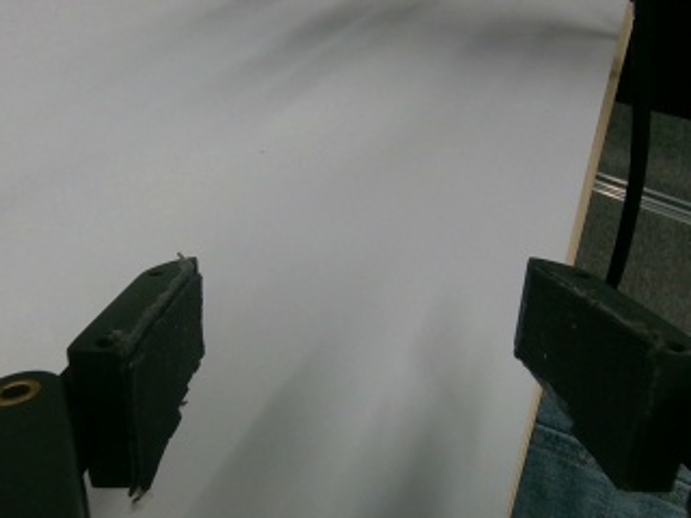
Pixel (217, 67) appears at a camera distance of 243 millimeters.
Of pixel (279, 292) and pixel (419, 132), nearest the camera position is pixel (279, 292).
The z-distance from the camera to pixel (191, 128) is 207 millimeters.
